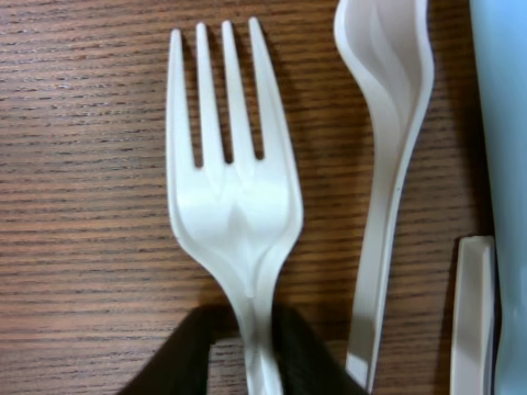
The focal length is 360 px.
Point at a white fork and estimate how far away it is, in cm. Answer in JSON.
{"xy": [236, 203], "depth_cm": 8.7}
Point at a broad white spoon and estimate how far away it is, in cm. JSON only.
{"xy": [382, 42], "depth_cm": 7.7}
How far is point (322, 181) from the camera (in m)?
0.089
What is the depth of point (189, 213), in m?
0.088
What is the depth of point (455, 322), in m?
0.096
